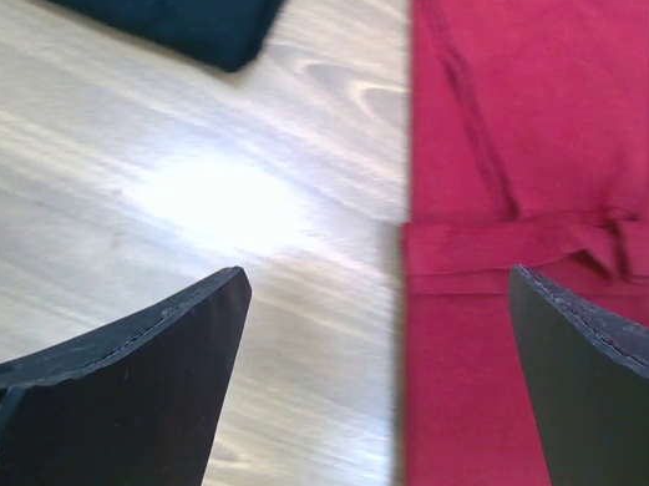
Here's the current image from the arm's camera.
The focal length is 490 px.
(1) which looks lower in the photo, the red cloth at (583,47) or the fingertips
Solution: In the photo, the fingertips appear lower than the red cloth at (583,47).
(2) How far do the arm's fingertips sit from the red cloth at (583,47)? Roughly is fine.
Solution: The gap is 25 centimeters.
